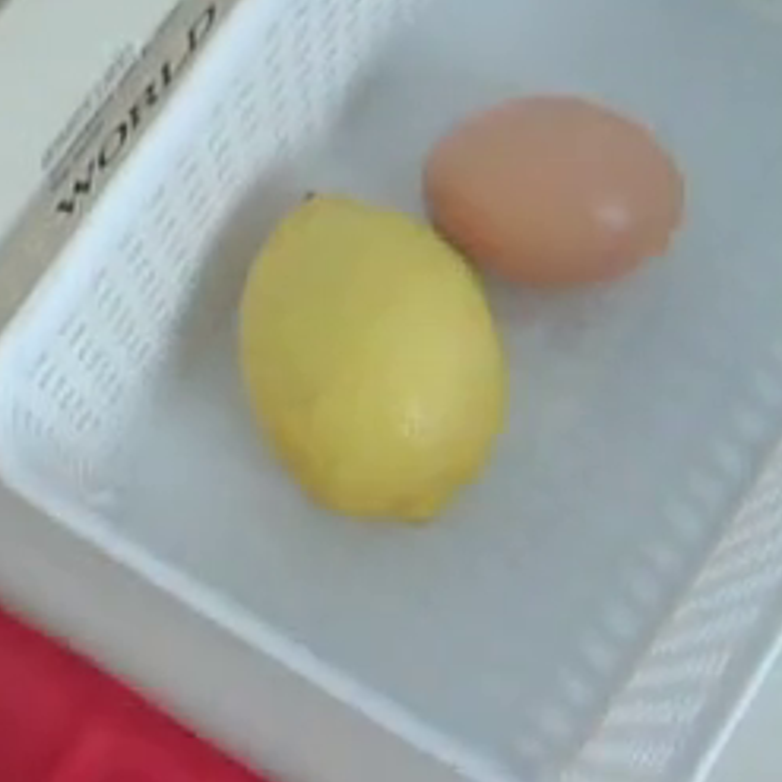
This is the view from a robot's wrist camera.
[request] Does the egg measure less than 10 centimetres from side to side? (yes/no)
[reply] yes
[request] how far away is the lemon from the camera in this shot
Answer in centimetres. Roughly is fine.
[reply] I'd say 31 centimetres.
